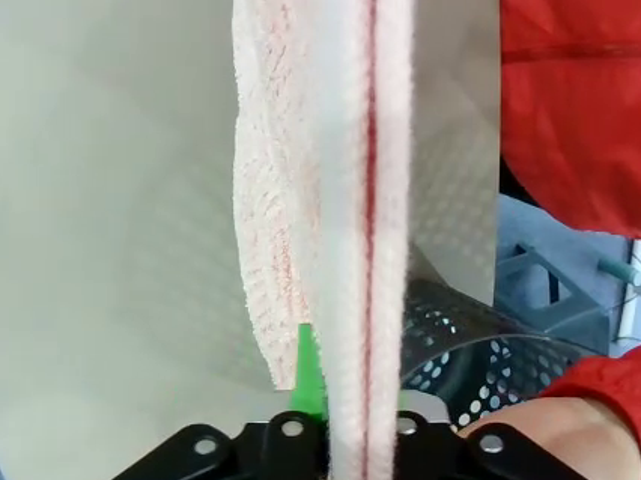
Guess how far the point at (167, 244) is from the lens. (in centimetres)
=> 50.6 cm, roughly.
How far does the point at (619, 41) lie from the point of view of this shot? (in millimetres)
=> 386 mm, roughly.
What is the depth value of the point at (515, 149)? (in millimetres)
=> Depth: 594 mm.
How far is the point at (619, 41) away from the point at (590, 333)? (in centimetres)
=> Looks like 108.0 cm.
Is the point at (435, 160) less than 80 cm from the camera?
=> Yes
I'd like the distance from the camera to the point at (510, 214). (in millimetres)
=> About 1654 mm from the camera.
